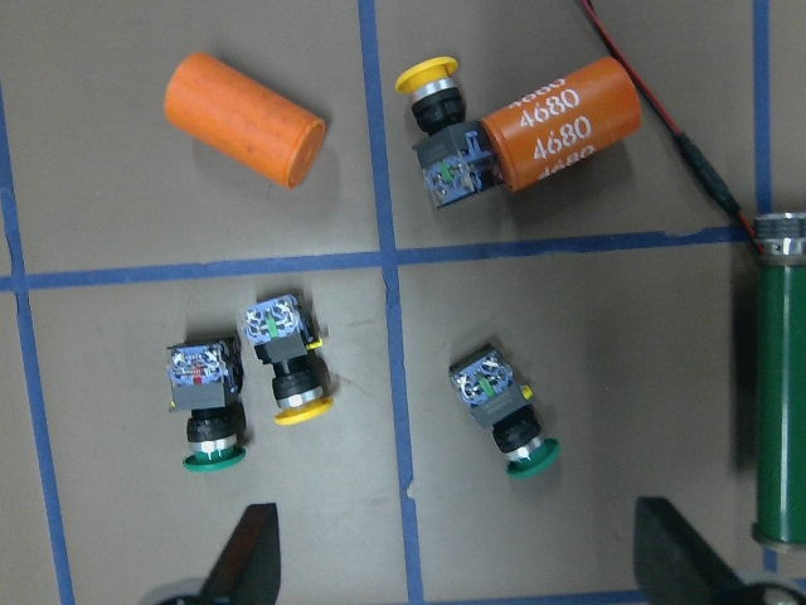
Which way and how far, on each of its three axes, should the hand travel to reach the plain orange cylinder located at (219, 106), in centimetres? Travel 11.7cm to the left, 14.8cm up and 18.0cm forward.
